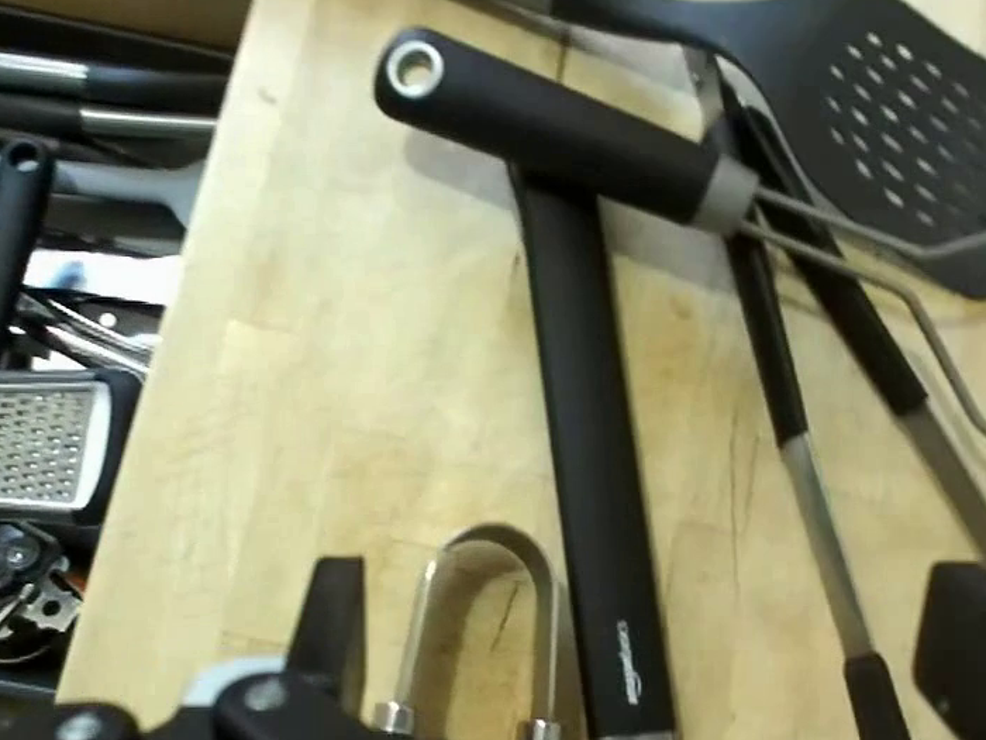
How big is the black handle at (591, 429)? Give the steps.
Physical size ≈ 18.4 cm
Edges: (558, 186), (633, 735)
Apparent size = √((633 - 558)² + (735 - 186)²) = 554 px
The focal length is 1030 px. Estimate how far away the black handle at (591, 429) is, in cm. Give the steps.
Distance from the camera = focal length · physical size / apparent size = 1030 · 18.4 / 554 = 34.2 cm
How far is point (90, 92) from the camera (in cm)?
51.8
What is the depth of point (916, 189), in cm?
37.1
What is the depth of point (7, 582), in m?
0.454
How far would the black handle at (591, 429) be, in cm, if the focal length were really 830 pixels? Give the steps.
Distance from the camera = focal length · physical size / apparent size = 830 · 18.4 / 554 = 27.6 cm
